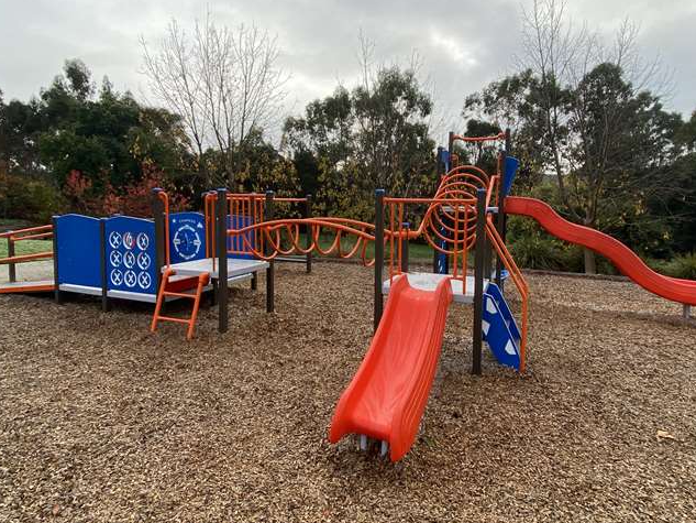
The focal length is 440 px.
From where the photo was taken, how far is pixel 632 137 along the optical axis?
943 centimetres

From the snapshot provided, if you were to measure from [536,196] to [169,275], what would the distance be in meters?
9.29

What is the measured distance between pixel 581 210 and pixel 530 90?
364 cm

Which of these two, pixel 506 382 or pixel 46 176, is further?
pixel 46 176

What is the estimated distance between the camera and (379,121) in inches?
462

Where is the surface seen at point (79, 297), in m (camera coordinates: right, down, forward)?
(-3.69, 0.49, 6.13)

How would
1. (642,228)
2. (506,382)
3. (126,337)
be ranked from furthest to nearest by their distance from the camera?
(642,228)
(126,337)
(506,382)

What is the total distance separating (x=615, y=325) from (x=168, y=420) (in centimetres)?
498

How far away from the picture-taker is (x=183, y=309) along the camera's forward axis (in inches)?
224

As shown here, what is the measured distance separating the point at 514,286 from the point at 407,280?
473 cm

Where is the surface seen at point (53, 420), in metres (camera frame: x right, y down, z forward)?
(-1.91, 1.02, 2.93)

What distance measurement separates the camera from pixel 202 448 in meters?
2.59

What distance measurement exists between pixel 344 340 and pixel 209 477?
2.35 metres

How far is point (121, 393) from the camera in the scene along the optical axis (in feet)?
11.0

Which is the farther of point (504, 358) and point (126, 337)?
point (126, 337)

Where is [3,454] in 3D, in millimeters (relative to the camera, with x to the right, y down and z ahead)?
(-1919, 1067, 2545)

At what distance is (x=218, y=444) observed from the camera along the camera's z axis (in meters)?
2.63

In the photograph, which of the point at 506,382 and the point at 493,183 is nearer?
the point at 506,382

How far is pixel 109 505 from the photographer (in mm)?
2113

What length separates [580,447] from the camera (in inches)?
103

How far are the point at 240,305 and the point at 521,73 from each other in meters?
9.65

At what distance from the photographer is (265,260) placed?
17.0 feet

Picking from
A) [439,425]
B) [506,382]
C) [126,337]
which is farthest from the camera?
[126,337]
